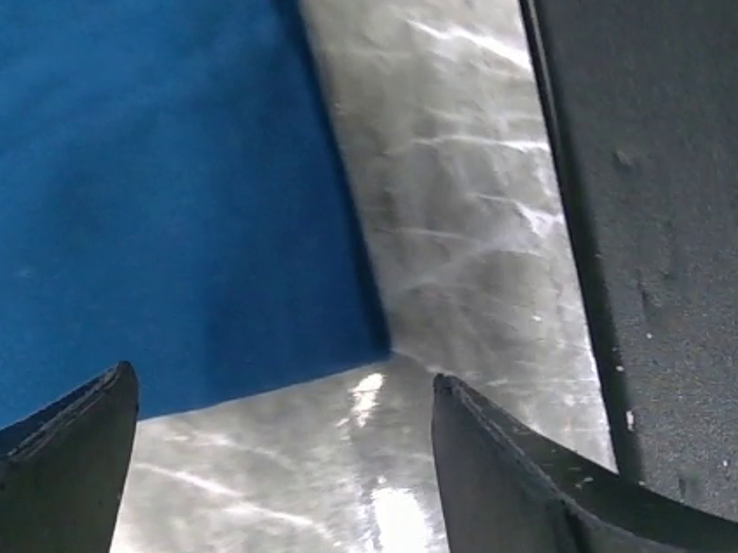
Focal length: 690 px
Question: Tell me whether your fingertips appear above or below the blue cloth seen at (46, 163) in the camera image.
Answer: below

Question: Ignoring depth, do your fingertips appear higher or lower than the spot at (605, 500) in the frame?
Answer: higher

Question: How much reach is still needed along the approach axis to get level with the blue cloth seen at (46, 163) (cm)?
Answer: 7.8 centimetres

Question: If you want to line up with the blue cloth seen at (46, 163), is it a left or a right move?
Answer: left

